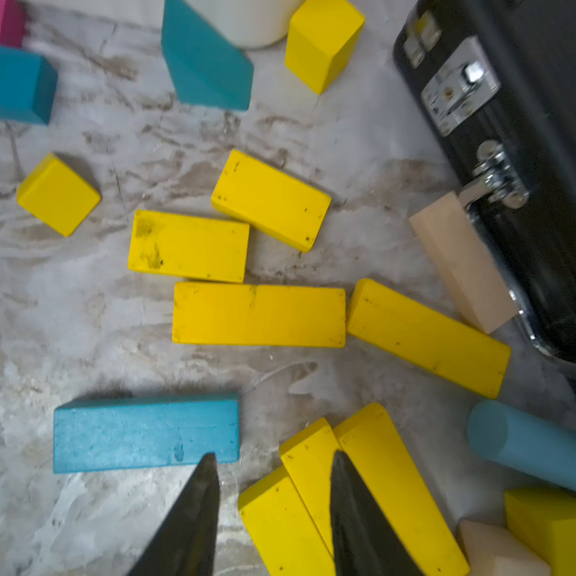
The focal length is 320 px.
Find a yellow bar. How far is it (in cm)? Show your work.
Pixel: (235, 315)
Opposite edges: (173, 312), (344, 317)
Span in pixels = √((344 − 173)² + (317 − 312)²) = 171 px
True span ≈ 8.9 cm
Depth = focal length × true span / span in pixels = 320 × 8.9 / 171 = 16.7 cm
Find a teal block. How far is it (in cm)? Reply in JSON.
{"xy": [210, 68], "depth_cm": 17.0}
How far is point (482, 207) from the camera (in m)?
0.185
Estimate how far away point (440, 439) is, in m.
0.187
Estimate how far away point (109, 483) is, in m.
0.170
